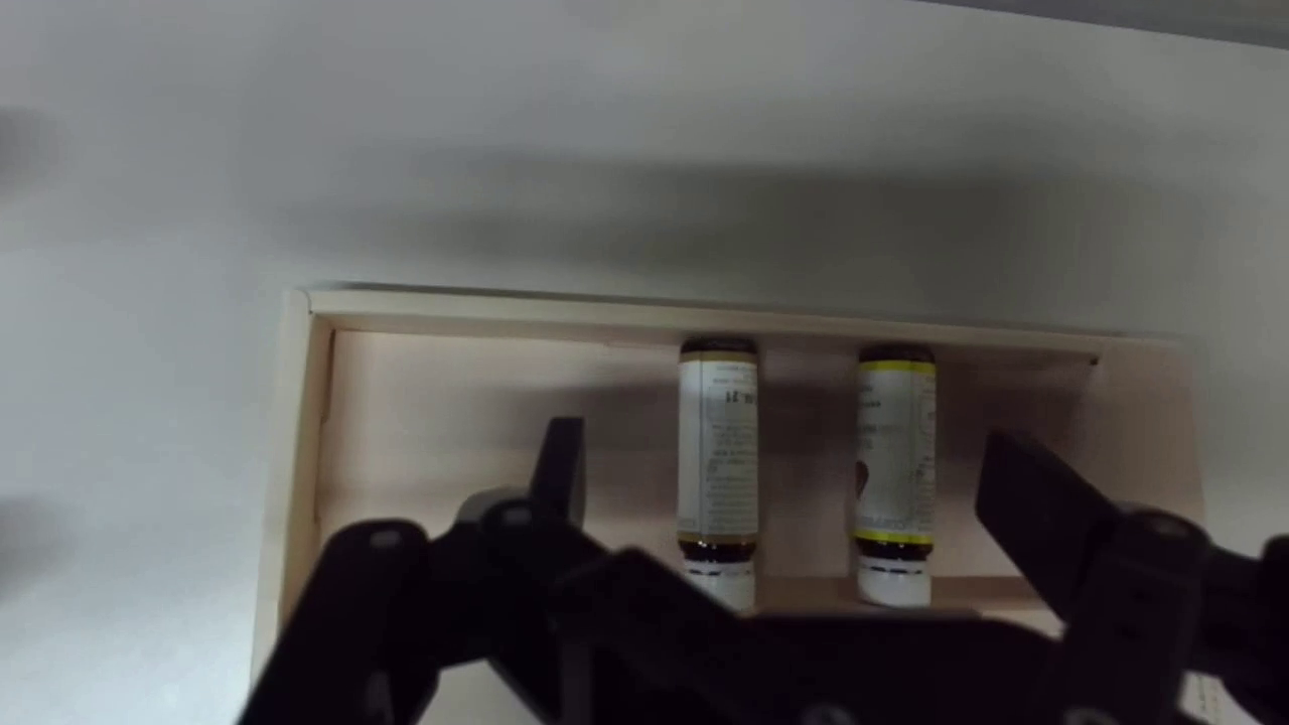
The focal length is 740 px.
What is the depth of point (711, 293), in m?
0.248
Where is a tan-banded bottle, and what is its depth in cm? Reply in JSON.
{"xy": [718, 452], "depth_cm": 21.5}
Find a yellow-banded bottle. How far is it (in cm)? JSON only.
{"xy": [896, 464], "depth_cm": 22.8}
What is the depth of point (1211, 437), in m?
0.285
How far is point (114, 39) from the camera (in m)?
0.217
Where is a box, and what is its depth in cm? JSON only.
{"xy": [503, 308], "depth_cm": 20.8}
